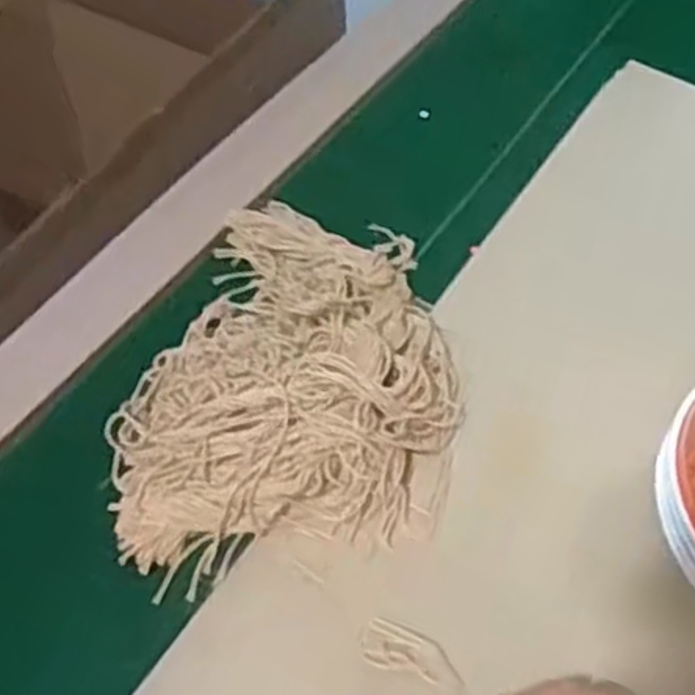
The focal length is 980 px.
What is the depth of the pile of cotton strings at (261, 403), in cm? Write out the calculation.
Edges: (229, 220), (226, 573)
Real size ≈ 19.3 cm
Size in the image = √((229 − 226)² + (573 − 220)²) = 353 px
Depth = focal length × real size / size in the image = 980 × 19.3 / 353 = 53.6 cm
